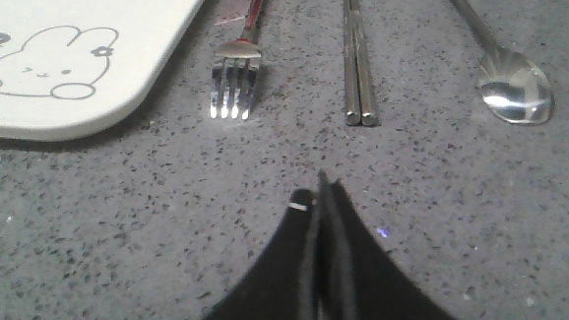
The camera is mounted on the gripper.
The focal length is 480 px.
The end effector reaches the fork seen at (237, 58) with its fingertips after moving four centimetres left, zero centimetres up and thirteen centimetres forward.
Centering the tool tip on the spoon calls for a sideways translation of ten centimetres right.
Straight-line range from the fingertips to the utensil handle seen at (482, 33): twenty-two centimetres.
